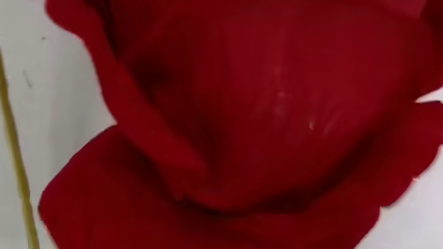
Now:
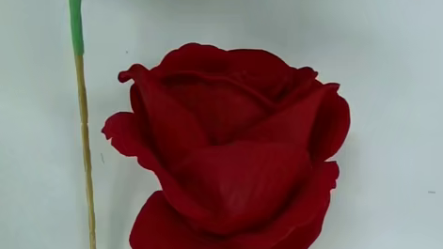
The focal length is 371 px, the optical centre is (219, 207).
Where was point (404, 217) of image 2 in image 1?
out of view
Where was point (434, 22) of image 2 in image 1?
out of view
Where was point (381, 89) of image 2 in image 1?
out of view
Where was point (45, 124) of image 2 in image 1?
out of view
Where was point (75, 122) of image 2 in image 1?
out of view
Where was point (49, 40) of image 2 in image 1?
out of view
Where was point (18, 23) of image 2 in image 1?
out of view
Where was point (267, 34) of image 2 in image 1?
out of view
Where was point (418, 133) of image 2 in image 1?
out of view
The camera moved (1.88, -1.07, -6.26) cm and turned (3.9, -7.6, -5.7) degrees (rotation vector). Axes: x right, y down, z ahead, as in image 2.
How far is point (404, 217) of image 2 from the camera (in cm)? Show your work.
Same point in image 1: out of view, so can't triangulate
Depth ≈ 17.0 cm
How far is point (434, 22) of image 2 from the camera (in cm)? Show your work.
Same point in image 1: out of view, so can't triangulate
Depth ≈ 15.2 cm
